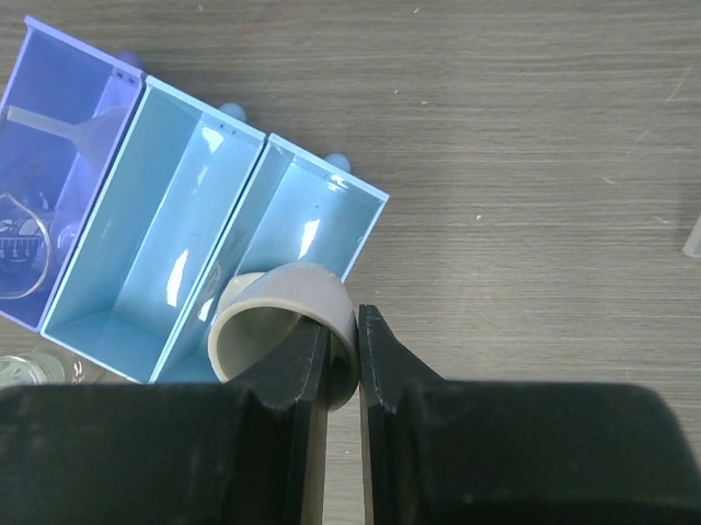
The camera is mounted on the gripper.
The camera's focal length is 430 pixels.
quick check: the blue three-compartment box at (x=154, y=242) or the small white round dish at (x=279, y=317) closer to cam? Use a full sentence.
When the blue three-compartment box at (x=154, y=242) and the small white round dish at (x=279, y=317) are compared by distance to the camera, the closer is the small white round dish.

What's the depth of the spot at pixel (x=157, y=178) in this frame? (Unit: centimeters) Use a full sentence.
Measured from the camera, the spot at pixel (x=157, y=178) is 29.4 centimeters away.

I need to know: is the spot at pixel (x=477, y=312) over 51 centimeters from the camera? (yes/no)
No.

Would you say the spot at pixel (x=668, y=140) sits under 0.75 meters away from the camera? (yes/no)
Yes.

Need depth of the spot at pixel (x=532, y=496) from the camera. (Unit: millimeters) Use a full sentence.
The spot at pixel (x=532, y=496) is at a depth of 29 millimeters.

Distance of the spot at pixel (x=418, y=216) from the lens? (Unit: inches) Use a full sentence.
The estimated depth of the spot at pixel (x=418, y=216) from the camera is 12.3 inches.

